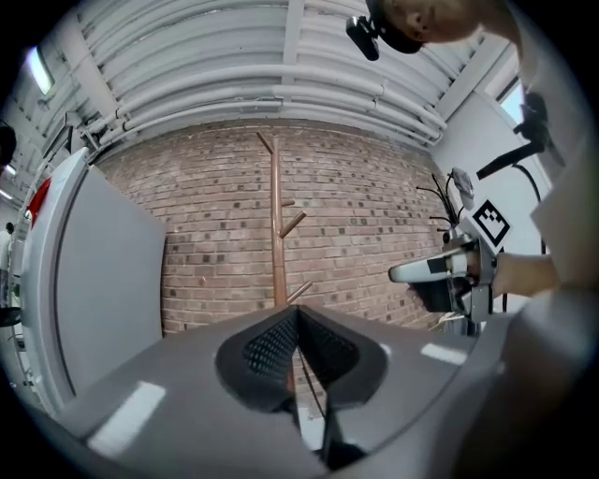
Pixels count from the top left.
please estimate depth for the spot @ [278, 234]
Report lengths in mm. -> Roughly 369 millimetres
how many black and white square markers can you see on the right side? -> there's one black and white square marker.
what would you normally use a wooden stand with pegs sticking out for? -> it's normally used for hanging things up.
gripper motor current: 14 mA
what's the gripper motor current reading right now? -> the gripper motor current is 14 mA.
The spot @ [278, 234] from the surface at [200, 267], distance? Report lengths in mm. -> Roughly 533 millimetres
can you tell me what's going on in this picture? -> it's a fisheye view past a dark gripper toward a wooden stand with pegs in front of a brick wall, with a person holding some equipment on the right.
